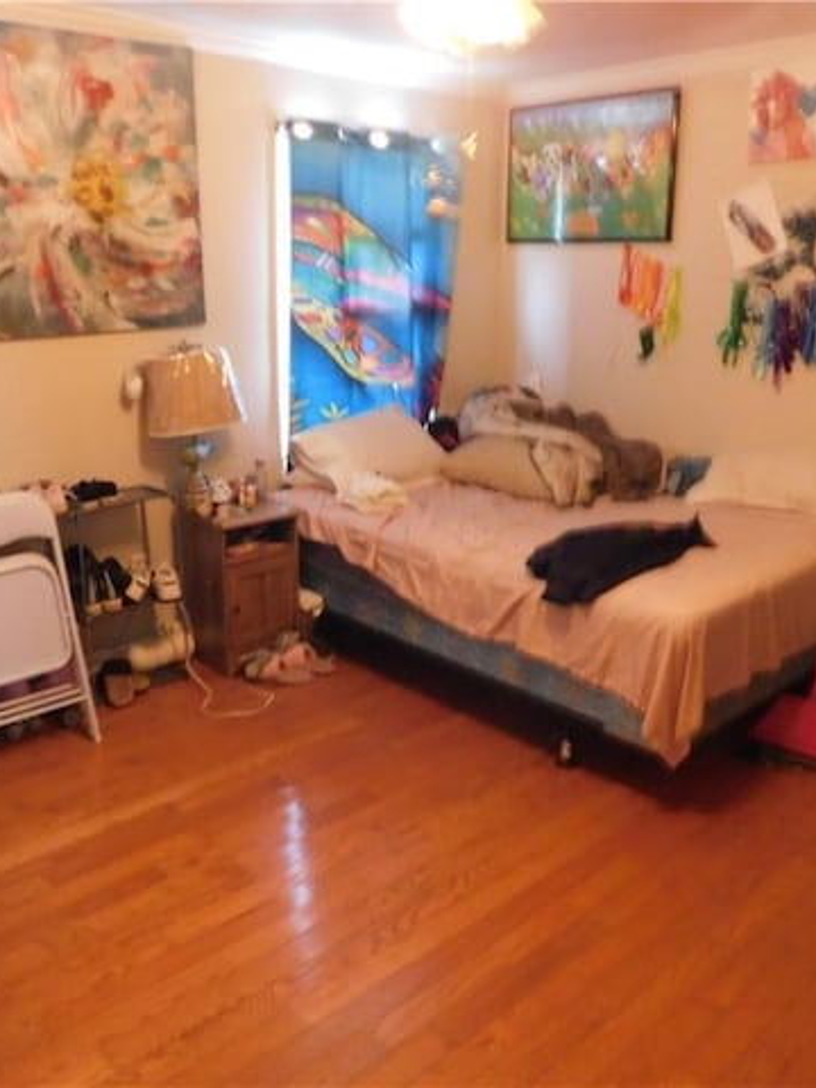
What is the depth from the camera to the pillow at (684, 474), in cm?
387.9
